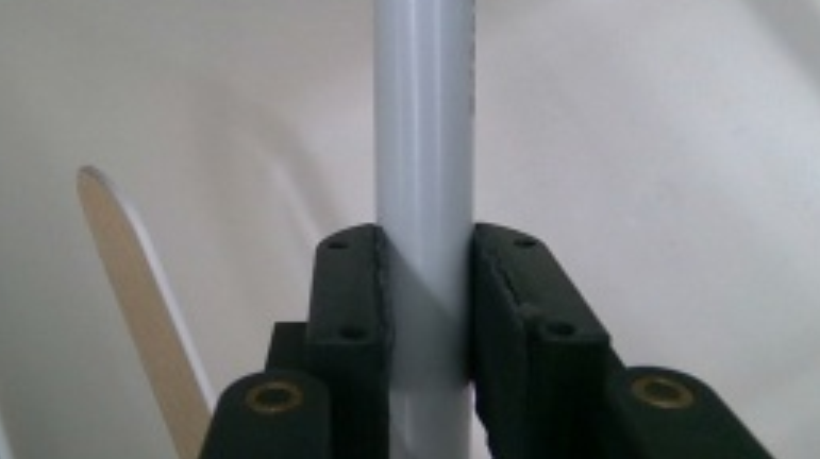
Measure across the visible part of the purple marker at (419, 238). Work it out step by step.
Real size ≈ 1.1 cm
Edges: (387, 238), (470, 239)
Size in the image = √((470 − 387)² + (239 − 238)²) = 83 px
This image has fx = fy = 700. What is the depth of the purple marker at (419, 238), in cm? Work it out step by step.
Distance = focal length × real size ÷ size in the image = 700 × 1.1 ÷ 83 = 9.3 cm
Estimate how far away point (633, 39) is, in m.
0.223
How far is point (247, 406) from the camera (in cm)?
6.6
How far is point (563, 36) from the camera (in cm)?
22.4
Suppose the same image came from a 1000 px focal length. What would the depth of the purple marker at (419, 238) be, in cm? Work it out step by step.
Distance = focal length × real size ÷ size in the image = 1000 × 1.1 ÷ 83 = 13.3 cm
